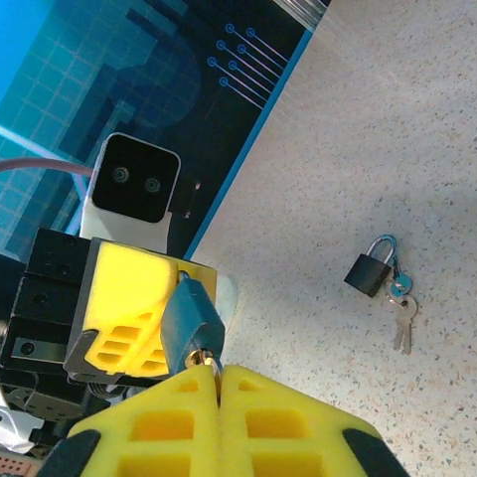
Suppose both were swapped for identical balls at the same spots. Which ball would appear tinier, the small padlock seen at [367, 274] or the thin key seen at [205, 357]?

the small padlock

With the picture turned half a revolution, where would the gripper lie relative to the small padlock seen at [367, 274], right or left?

right

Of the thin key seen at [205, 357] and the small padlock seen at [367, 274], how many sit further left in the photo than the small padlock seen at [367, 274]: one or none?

one

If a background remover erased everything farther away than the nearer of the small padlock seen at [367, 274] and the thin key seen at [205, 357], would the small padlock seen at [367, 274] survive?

no

